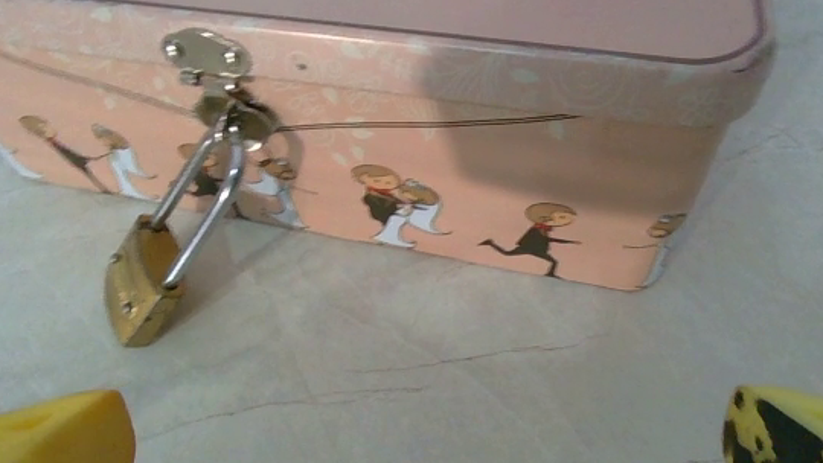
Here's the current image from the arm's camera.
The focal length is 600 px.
the padlock at pixel (144,290) depth estimate: 164 mm
the padlock at pixel (144,290) lateral offset: left 77 mm
